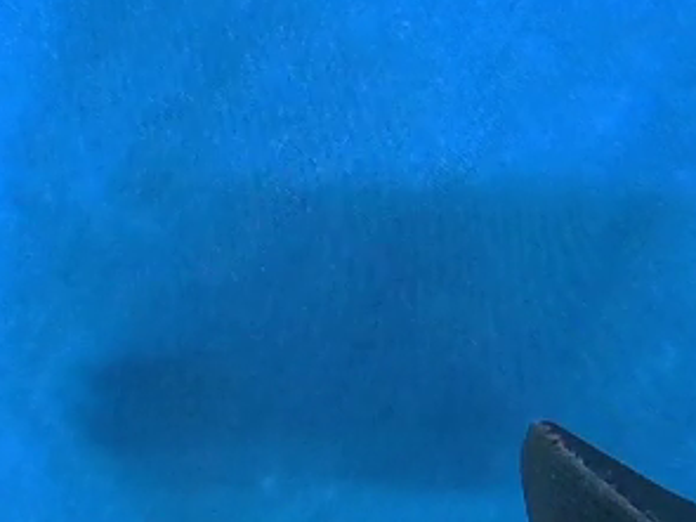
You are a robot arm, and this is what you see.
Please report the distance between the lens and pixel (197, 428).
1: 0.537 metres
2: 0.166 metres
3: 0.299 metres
2

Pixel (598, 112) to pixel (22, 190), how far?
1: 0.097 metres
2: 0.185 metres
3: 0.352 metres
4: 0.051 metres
1

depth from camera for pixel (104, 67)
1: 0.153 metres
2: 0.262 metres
1

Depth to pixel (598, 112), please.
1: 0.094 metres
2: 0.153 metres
2

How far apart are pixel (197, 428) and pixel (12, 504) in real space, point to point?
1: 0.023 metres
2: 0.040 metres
2

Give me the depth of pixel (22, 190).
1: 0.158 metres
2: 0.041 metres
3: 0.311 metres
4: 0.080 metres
1

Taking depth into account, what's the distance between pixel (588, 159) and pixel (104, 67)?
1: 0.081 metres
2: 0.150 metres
1

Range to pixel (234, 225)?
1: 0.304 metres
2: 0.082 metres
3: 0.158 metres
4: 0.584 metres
3

